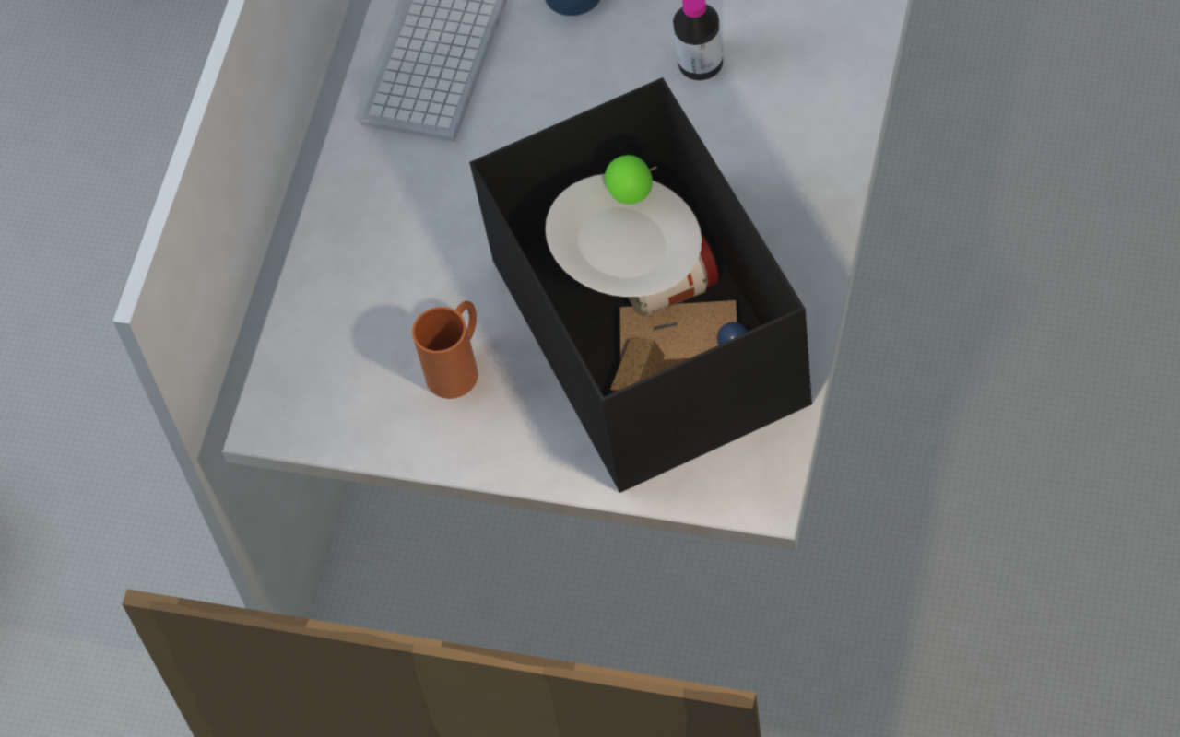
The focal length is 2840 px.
Please tell me the depth of the bottle at <698, 40> as seen from the camera. Measure in centimetres.
366 centimeters
Please tell me the depth of the box at <638, 363> as seen from the camera. Measure in centimetres.
341 centimeters
Please tell me the depth of the mug at <447, 349> as seen from the camera. Measure in centimetres.
343 centimeters
Please tell me the depth of the keyboard at <432, 66> as seen from the camera. Measure in centimetres.
376 centimeters
